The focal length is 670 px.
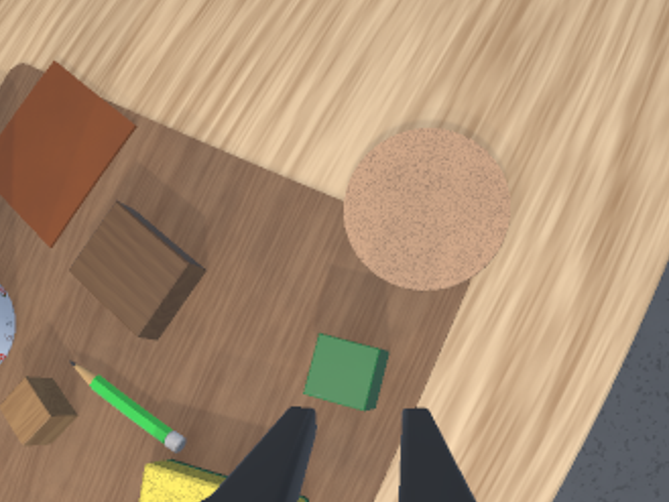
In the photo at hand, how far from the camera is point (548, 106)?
0.373m

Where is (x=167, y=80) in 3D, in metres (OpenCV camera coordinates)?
(-0.116, -0.114, 0.436)

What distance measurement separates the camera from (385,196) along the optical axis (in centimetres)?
37.9

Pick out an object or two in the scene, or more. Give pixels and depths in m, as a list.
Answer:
- cube (37,411): 0.375 m
- block (346,372): 0.336 m
- pencil (133,409): 0.383 m
- coaster (428,210): 0.372 m
- tile (55,151): 0.441 m

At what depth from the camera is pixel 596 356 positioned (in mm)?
341

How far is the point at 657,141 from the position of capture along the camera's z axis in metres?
0.353

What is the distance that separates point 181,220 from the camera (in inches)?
16.16

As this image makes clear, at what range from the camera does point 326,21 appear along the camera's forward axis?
0.418 meters

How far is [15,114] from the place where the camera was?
1.502 feet

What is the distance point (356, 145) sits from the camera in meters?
0.396

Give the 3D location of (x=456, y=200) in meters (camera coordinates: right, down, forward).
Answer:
(0.069, -0.028, 0.369)
